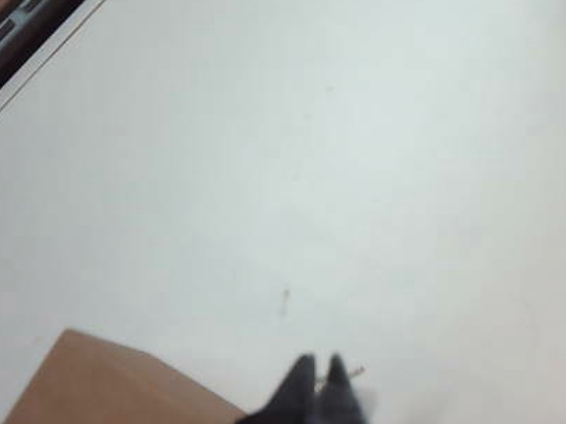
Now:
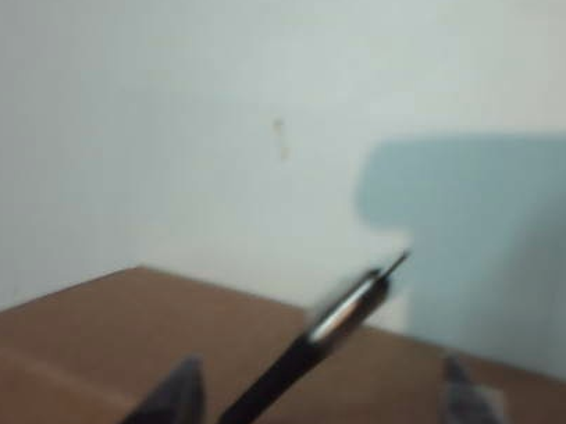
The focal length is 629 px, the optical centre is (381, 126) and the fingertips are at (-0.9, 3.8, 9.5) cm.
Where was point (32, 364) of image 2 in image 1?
[118, 366]
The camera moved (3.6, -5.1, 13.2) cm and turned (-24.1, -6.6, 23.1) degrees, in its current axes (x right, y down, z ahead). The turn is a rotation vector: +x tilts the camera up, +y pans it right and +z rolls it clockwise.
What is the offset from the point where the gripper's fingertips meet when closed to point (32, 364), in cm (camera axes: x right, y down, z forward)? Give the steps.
In image 1: (118, 366)
Lens distortion: small
Without the rotation = (118, 366) rotated by (24.1, 6.6, -23.1) degrees = (268, 153)
Disparity in x = 268 - 32 = 236 px
Pixels from centre = 268 - 381 = -113 px
Depth = (focal length · move right - pixels from centre · move ahead) / disparity = (629 · 3.6 - (-113) · 13.2) / 236 = (2264.4 - (-1491.6)) / 236 = 3756 / 236 = 15.9 cm
Right of the camera = (x - centre x) · depth / focal length = (32 - 381) · 15.9 / 629 = -8.8 cm
Down from the camera = (y - centre y) · depth / focal length = (364 - 126) · 15.9 / 629 = 6.0 cm
Offset = (right, down, depth) - fingertips = (-8.8, 6.0, 15.9) - (-0.9, 3.8, 9.5) = (-7.9, 2.2, 6.4) cm
Between the fingers? no
